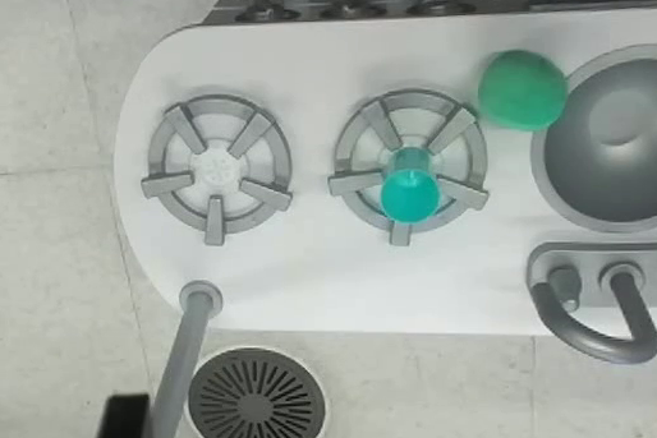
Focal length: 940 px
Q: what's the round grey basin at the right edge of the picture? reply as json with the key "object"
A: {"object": "sink"}
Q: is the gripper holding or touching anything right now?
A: no, it doesn't look like the gripper is holding or touching anything in view.
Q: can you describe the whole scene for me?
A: it's a view from above of a white toy kitchen counter with two grey burners, a sink and a faucet. a teal cup sits on one of the burners, and a rounded green object is next to the sink. the counter stands on a pale tiled floor, with a dark slotted disc below it.
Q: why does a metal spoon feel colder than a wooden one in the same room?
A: metal conducts heat away from your hand faster than wood does, so it feels colder even at the same temperature.
Q: Looking at the picture, what's the actual width of the toy at (523, 92), in meters? No need to be exact.
A: 0.07
